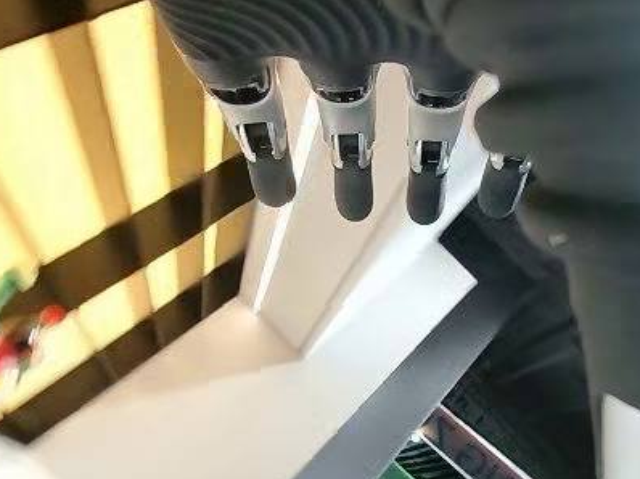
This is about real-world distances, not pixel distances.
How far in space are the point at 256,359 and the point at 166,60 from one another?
0.822 m

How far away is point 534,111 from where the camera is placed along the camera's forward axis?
2.45 inches

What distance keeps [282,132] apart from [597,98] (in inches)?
4.35

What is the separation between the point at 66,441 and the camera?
4.137 ft

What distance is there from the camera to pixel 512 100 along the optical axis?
6.5 cm

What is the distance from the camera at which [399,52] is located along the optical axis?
0.322 ft

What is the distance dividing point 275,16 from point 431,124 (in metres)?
0.077

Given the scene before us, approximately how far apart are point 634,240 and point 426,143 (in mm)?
112

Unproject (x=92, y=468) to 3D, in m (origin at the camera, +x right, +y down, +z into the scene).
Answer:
(-0.549, 0.557, 1.226)

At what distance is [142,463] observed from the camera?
1.240 metres

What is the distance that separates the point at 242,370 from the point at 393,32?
1.383 m

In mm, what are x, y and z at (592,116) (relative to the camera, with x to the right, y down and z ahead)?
(31, -14, 57)

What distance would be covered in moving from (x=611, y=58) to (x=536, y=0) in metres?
0.010

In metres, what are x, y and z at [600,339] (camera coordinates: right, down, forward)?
(0.040, 0.014, 0.068)

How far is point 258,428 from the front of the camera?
131.5 centimetres

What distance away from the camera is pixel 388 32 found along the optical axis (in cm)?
9.3

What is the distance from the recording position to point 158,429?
129.2 cm

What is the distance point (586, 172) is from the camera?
60 mm
